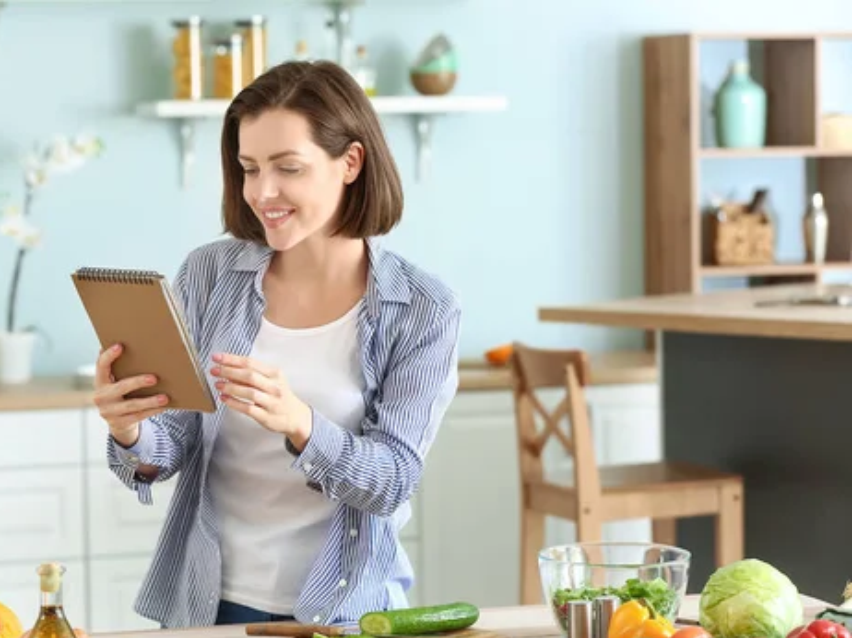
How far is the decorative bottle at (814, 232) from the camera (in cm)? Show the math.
Endpoints: (816, 192), (816, 264)
True size ≈ 21.2 cm
Apparent size = 264 - 192 = 72 px
Focal length ≈ 1870 px
Depth = focal length * true size / apparent size = 1870 * 21.2 / 72 = 550.6 cm
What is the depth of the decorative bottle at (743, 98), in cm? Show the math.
Endpoints: (740, 59), (740, 148)
True size ≈ 25.6 cm
Apparent size = 148 - 59 = 89 px
Depth = focal length * true size / apparent size = 1870 * 25.6 / 89 = 537.9 cm
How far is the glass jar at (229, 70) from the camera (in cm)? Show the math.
Endpoints: (231, 33), (231, 99)
True size ≈ 17.7 cm
Apparent size = 99 - 33 = 66 px
Depth = focal length * true size / apparent size = 1870 * 17.7 / 66 = 501.5 cm
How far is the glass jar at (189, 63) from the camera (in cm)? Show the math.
Endpoints: (186, 17), (188, 99)
True size ≈ 22.2 cm
Apparent size = sqrt((188 - 186)^2 + (99 - 17)^2) = 82 px
Depth = focal length * true size / apparent size = 1870 * 22.2 / 82 = 506.3 cm
